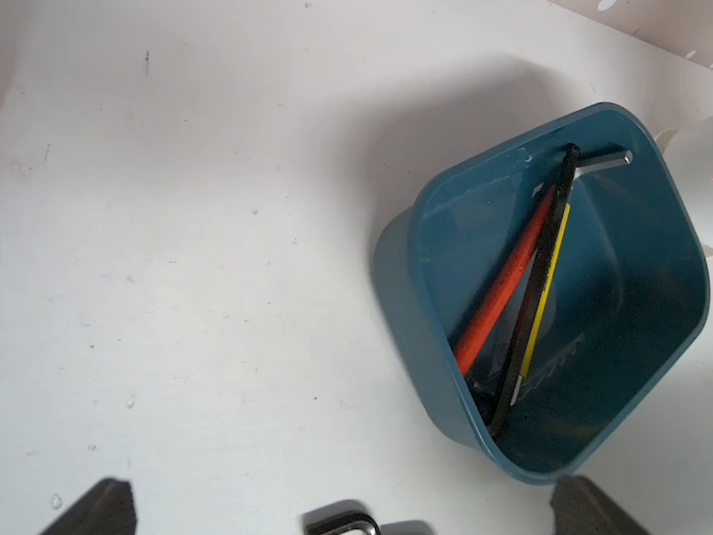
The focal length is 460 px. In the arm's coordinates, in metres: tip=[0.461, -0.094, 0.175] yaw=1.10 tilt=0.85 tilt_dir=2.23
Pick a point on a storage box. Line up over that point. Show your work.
Storage box: at (394, 295)
Where the gripper would land: (206, 425)
Offset right in the picture ≈ 0.090 m
Offset up in the picture ≈ 0.063 m
Picture right, in the arm's axes = (cos(yaw), sin(yaw)) = (cos(1.10), sin(1.10)) = (0.454, 0.891)
Picture up, in the arm's axes = (-sin(yaw), cos(yaw)) = (-0.891, 0.454)
Move = offset right × picture right + offset up × picture up = 0.090 × (0.454, 0.891) + 0.063 × (-0.891, 0.454) = (-0.015, 0.109) m
New position = tip + move = (0.461, -0.094) + (-0.015, 0.109) = (0.446, 0.015) m
Distance to move = √((-0.015)² + 0.109²) = 0.110 m
Lined up already (within 0.02 m)? 0.110 ≥ 0.02, so no
